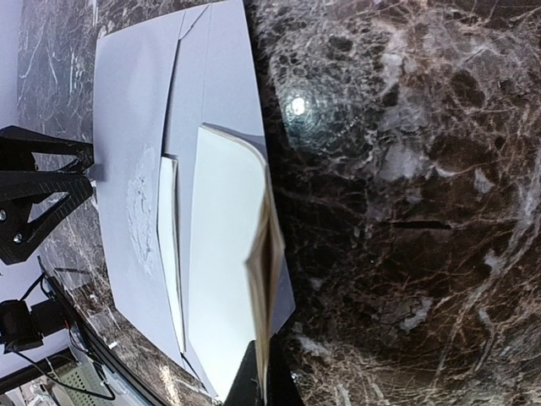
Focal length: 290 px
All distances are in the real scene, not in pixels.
[request] How far are pixel [145, 215] and pixel [436, 284] from each other?
[reply] 145 mm
[request] How far from the camera would you say the narrow pale strip at [167, 245] is?
[reply] 147 mm
[request] please estimate depth for the letter at [224, 255]
[reply] 117 mm
[request] I want to know how far pixel [365, 383] is from the camera.
[reply] 97 mm
[request] Pixel [145, 215]: how much farther than pixel [429, 66]?
[reply] 92 mm
[request] Which is closer: pixel [412, 52], pixel [167, 158]?
[reply] Pixel [412, 52]
[request] I want to know how far pixel [57, 189] is from the camera.
[reply] 145 mm
